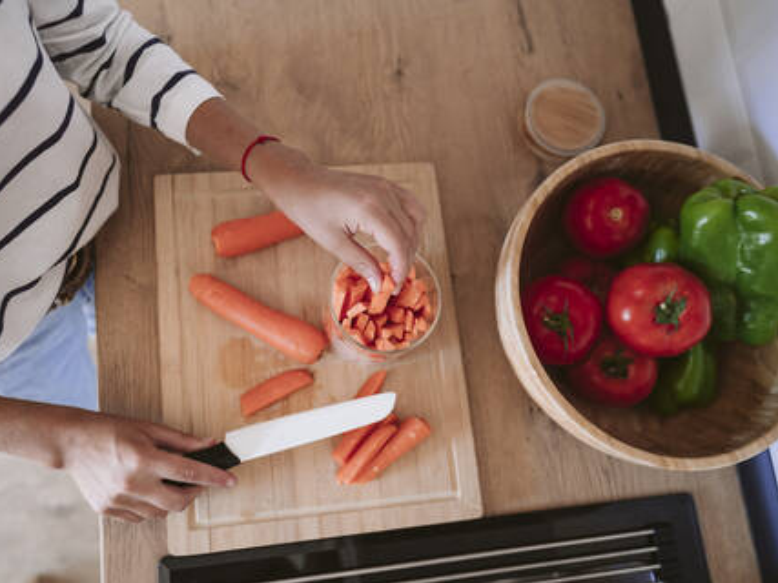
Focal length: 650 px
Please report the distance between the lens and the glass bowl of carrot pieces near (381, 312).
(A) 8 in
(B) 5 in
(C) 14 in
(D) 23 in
D

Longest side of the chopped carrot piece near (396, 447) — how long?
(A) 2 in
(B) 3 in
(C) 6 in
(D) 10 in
B

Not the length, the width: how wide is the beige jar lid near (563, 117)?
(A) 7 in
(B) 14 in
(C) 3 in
C

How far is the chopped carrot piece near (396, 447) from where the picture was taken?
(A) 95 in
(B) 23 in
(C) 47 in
B

